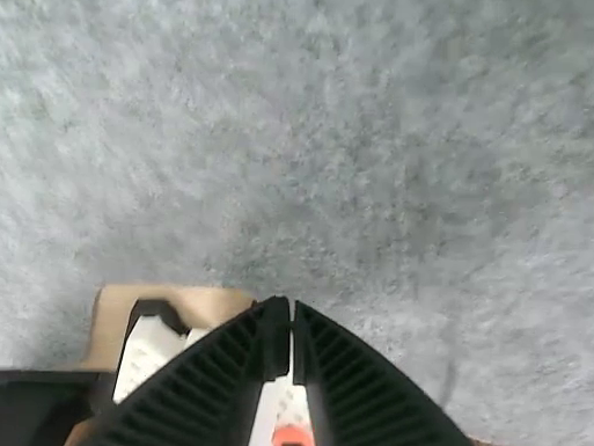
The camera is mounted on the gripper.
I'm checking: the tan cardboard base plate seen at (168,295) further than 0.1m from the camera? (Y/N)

Y

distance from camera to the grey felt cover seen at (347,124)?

0.165m

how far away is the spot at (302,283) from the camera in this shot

0.208m

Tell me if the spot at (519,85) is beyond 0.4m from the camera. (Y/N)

N

